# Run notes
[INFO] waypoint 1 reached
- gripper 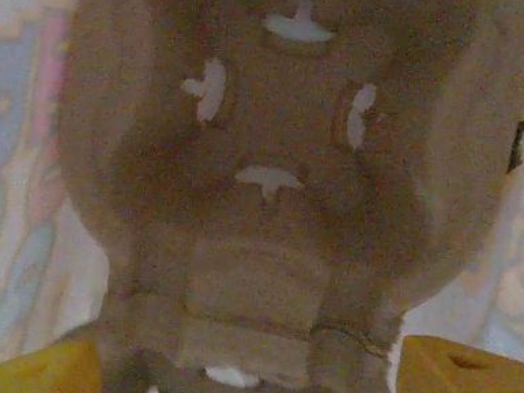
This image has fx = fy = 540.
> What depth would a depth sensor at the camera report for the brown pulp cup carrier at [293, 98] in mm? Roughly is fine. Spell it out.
One hundred forty-five millimetres.
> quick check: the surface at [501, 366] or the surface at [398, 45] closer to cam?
The surface at [501, 366].
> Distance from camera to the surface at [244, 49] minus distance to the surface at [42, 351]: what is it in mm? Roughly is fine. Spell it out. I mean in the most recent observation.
Fifty-eight millimetres.
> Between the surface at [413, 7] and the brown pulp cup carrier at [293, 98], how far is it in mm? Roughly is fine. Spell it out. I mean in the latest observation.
Thirty-eight millimetres.
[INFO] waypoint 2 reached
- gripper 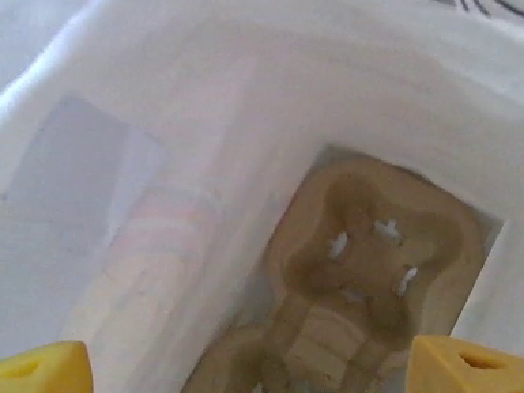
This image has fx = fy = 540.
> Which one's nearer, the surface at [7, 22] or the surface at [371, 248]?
The surface at [371, 248].
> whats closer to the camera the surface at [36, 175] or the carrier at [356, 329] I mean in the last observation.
The surface at [36, 175].
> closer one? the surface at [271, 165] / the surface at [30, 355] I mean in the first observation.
The surface at [30, 355].
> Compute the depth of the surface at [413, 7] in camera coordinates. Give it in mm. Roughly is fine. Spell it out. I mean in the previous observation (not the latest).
One hundred twenty-seven millimetres.
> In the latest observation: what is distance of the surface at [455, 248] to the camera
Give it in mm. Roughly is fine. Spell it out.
Two hundred ninety-eight millimetres.
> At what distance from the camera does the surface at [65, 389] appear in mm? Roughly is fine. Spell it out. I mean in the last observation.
Eighty-two millimetres.
